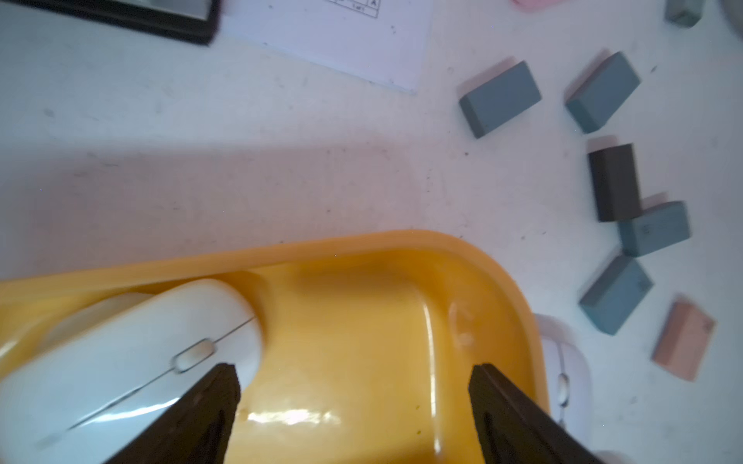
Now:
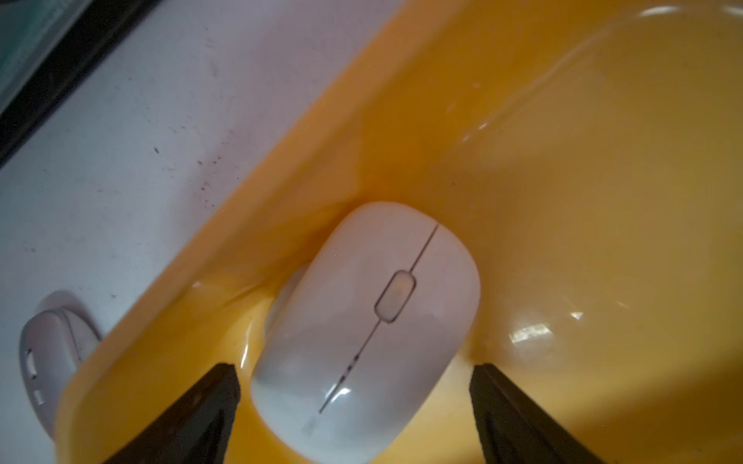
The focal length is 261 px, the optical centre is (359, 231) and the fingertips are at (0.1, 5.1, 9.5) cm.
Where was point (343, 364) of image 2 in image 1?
[119, 393]
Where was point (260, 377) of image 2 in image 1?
[18, 377]
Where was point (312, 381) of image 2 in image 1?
[74, 400]
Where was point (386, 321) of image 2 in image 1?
[176, 371]
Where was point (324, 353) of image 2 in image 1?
[103, 379]
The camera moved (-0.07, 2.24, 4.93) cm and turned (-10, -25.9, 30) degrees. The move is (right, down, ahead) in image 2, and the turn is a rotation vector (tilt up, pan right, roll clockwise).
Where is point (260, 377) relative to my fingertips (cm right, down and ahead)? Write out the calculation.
Match in image 1: (18, 377)
Lens distortion: small, but non-square pixels can throw off triangulation
Depth by eye ≈ 8.8 cm
Right of the camera ≈ -3.3 cm
Down from the camera ≈ 4.6 cm
From the fingertips = (right, down, depth) - fingertips = (-3.3, 4.6, 8.8) - (0.1, 5.1, 9.5) = (-3.4, -0.5, -0.7) cm
Would the fingertips close on that exact spot? maybe
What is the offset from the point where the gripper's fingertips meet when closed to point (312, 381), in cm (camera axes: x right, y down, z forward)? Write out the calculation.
Match in image 1: (74, 400)
Lens distortion: small, but non-square pixels can throw off triangulation
Depth by eye ≈ 8.3 cm
Right of the camera ≈ -1.5 cm
Down from the camera ≈ 4.5 cm
From the fingertips = (right, down, depth) - fingertips = (-1.5, 4.5, 8.3) - (0.1, 5.1, 9.5) = (-1.6, -0.6, -1.2) cm
Would the fingertips close on that exact spot? maybe
